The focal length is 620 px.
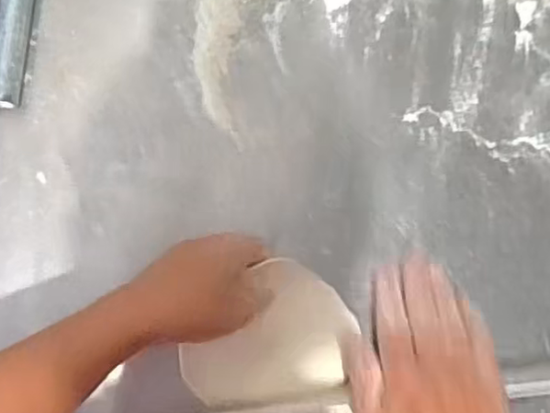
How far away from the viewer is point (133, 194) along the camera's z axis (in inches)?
18.09

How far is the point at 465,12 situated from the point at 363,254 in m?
0.197

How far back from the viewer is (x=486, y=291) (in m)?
0.498

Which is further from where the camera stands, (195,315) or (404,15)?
(404,15)

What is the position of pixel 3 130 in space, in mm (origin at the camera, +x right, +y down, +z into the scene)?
(-212, -60, 451)

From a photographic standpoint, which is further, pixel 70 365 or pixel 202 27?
pixel 202 27

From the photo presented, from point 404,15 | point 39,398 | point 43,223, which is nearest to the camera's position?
point 39,398

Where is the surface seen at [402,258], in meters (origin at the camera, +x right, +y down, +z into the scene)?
(0.086, 0.037, 0.491)

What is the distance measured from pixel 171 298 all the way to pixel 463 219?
24.1 centimetres

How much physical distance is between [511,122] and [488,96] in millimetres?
26

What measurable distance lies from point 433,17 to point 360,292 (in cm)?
21.4

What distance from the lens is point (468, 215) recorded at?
503mm

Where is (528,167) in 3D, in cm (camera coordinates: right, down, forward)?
(17.3, -2.8, 51.1)

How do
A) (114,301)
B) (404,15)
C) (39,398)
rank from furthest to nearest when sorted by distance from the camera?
(404,15) → (114,301) → (39,398)

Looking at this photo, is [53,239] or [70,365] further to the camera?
[53,239]

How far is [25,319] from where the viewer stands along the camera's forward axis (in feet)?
1.430

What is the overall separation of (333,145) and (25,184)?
0.773 ft

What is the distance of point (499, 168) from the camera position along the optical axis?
50.9 centimetres

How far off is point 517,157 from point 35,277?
365 mm

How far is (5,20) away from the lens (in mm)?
437

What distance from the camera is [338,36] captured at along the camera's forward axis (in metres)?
0.500

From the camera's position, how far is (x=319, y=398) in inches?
17.70

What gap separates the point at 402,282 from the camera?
481mm
